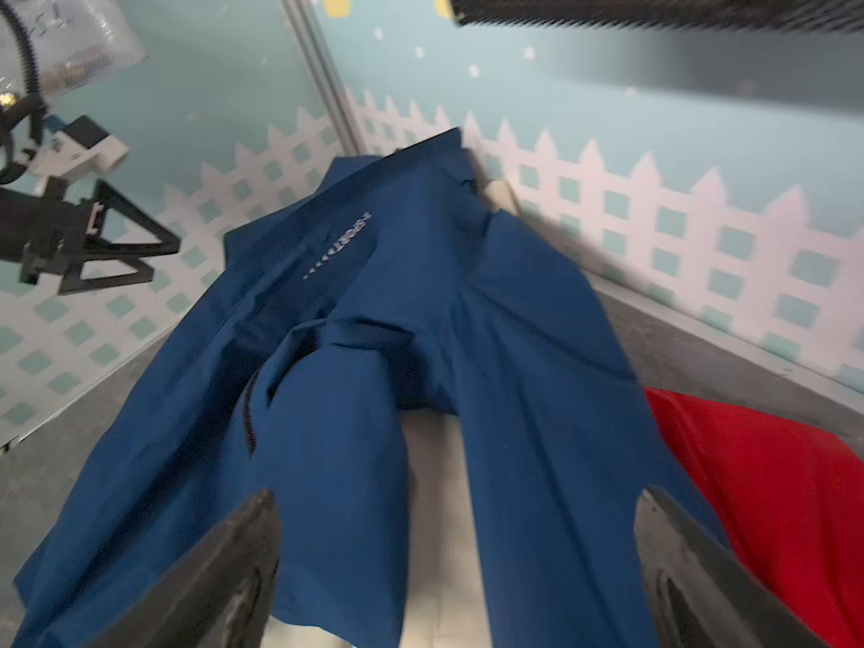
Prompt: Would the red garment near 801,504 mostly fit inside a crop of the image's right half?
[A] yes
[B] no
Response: A

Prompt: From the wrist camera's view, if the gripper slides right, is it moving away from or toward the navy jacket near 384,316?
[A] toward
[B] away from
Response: B

